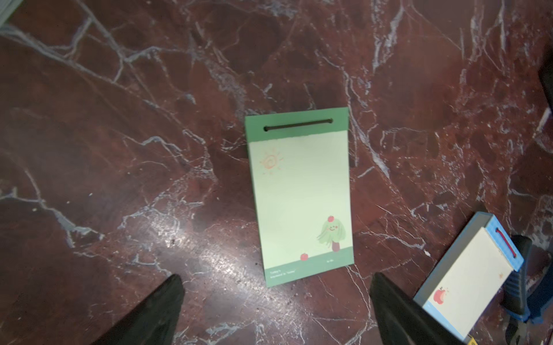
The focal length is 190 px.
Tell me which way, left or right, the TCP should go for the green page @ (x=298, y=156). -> right
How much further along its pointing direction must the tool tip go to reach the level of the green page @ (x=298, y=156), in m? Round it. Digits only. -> 0.09
